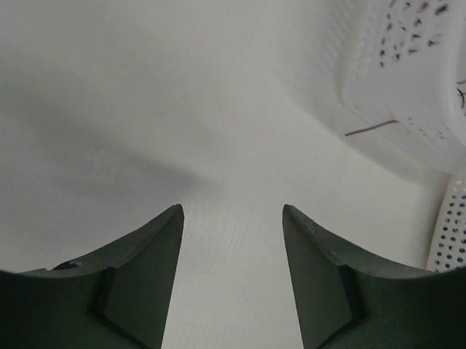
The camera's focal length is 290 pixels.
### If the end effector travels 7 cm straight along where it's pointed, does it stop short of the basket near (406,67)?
yep

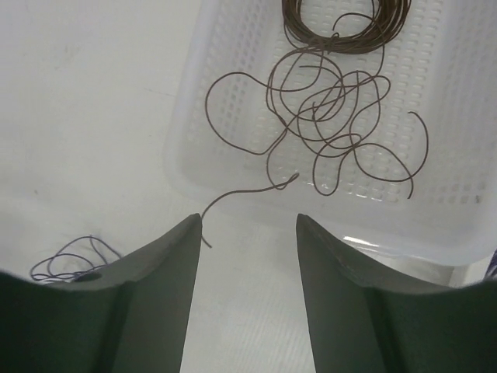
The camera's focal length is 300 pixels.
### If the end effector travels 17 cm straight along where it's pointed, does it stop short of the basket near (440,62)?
yep

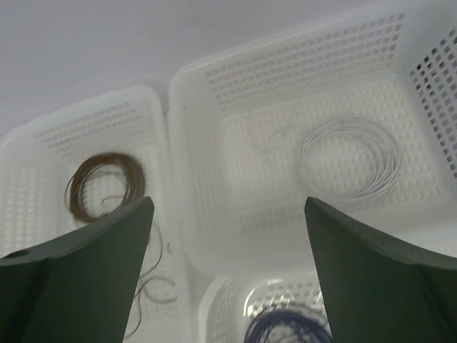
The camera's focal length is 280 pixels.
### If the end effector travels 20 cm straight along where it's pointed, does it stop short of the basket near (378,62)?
yep

